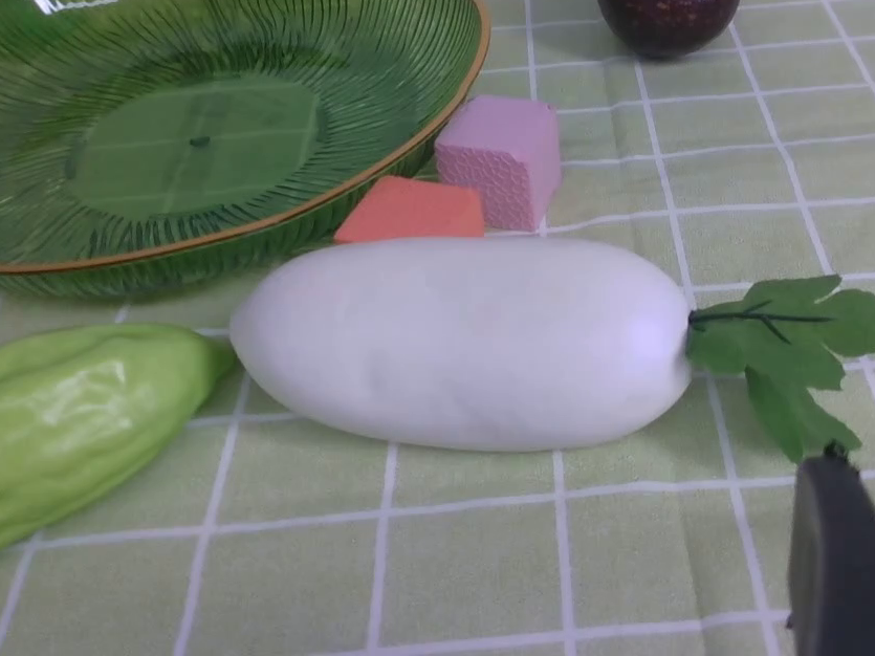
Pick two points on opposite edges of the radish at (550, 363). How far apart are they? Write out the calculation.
Physical size ≈ 5.8 cm
Edge pixels: (548, 449), (553, 238)
Size in pixels = √((553 - 548)² + (449 - 238)²) = 211 px
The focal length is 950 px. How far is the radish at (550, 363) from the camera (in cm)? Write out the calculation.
Distance = focal length × physical size / size in pixels = 950 × 5.8 / 211 = 26.1 cm
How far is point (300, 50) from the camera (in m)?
0.445
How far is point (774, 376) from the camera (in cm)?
24.2
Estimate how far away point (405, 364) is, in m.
0.246
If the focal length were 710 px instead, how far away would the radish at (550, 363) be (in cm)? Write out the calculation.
Distance = focal length × physical size / size in pixels = 710 × 5.8 / 211 = 19.5 cm
